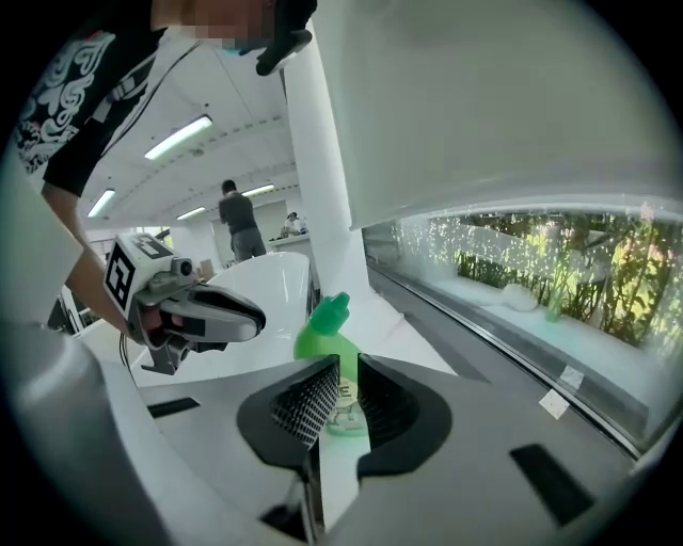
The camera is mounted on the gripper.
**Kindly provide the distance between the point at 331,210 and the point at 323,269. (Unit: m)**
0.256m.

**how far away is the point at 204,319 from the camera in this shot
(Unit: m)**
0.119m.

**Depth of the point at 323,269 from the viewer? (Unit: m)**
0.714m.

